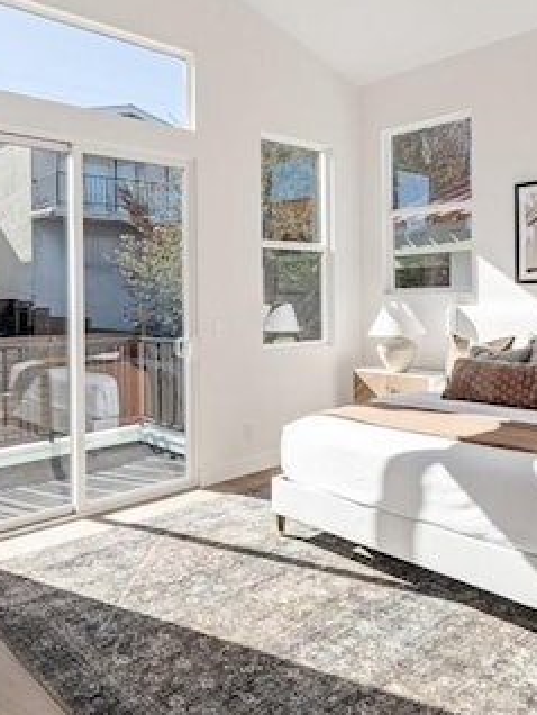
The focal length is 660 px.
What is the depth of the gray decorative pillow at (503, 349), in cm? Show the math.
Edge pixels: (470, 346), (531, 351)
Real size ≈ 38.4 cm
Size in pixels = √((531 - 470)² + (351 - 346)²) = 61 px
Depth = focal length · real size / size in pixels = 660 · 38.4 / 61 = 415.5 cm
